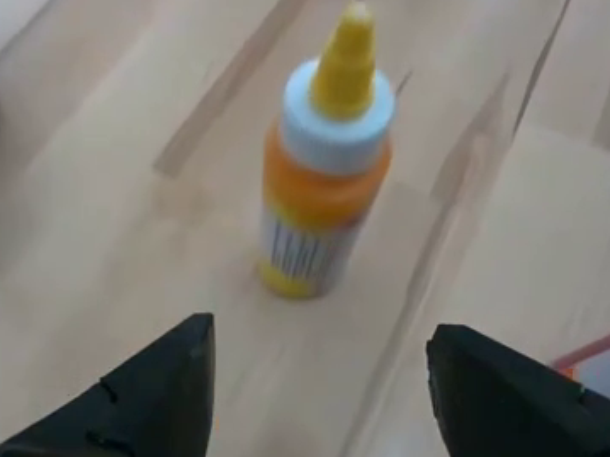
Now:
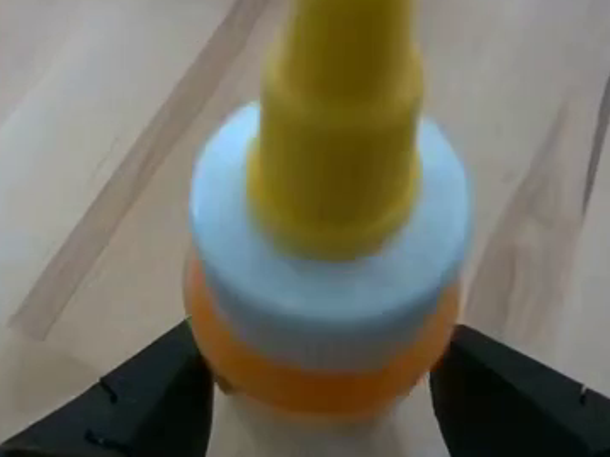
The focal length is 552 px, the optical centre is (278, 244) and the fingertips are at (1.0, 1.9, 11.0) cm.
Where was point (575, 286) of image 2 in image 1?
[500, 183]
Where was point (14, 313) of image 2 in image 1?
[154, 162]
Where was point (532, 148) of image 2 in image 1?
[485, 95]
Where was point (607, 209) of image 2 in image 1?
[528, 135]
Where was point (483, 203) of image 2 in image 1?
[452, 124]
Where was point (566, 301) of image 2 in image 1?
[493, 192]
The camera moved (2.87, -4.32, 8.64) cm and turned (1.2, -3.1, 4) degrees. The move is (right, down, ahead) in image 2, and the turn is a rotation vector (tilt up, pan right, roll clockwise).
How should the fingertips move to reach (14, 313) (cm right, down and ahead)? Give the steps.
Same point in image 1: (154, 162)
Lens distortion: small
Corrected for the turn = (154, 162) rotated by (-1.2, 3.1, -4) degrees = (180, 182)
Shift in x = 180 − 14 = 166 px
Pixels from centre = 180 − 278 = -98 px
Depth = (focal length × move right − pixels from centre × move ahead) / shift = (552 × 2.87 − (-98) × 8.64) / 166 = (1584.24 − (-846.72)) / 166 = 2430.96 / 166 = 14.6 cm
Right of the camera = (x − centre x) × depth / focal length = (14 − 278) × 14.6 / 552 = -7.0 cm
Down from the camera = (y − centre y) × depth / focal length = (313 − 244) × 14.6 / 552 = 1.8 cm
Offset = (right, down, depth) − fingertips = (-7.0, 1.8, 14.6) − (1.0, 1.9, 11.0) = (-8.0, -0.1, 3.6) cm
If I closed now, would that point be between the fingertips? no
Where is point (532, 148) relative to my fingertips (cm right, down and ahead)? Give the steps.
Same point in image 1: (485, 95)
Lens distortion: small
Corrected for the turn = (485, 95) rotated by (-1.2, 3.1, -4) degrees = (508, 89)
Shift in y = 89 − 148 = -59 px
Pixels from centre = 89 − 244 = -155 px
Depth = (focal length × move down − pixels from centre × move ahead) / shift = (552 × (-4.32) − (-155) × 8.64) / (-59) = (-2384.64 − (-1339.2)) / (-59) = -1045.44 / (-59) = 17.7 cm
Right of the camera = (x − centre x) × depth / focal length = (532 − 278) × 17.7 / 552 = 8.1 cm
Down from the camera = (y − centre y) × depth / focal length = (148 − 244) × 17.7 / 552 = -3.1 cm
Offset = (right, down, depth) − fingertips = (8.1, -3.1, 17.7) − (1.0, 1.9, 11.0) = (7.1, -5.0, 6.7) cm
If I closed now, would that point be between the fingertips? no
